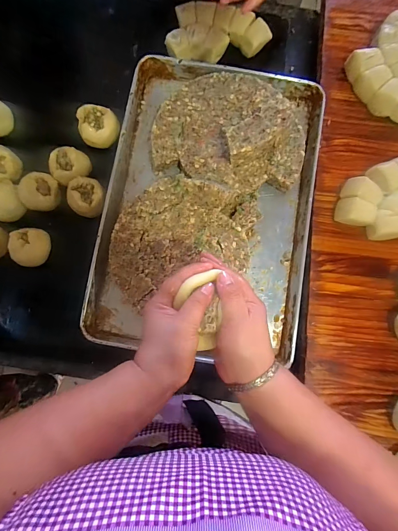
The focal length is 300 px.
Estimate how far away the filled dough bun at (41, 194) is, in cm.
60.5
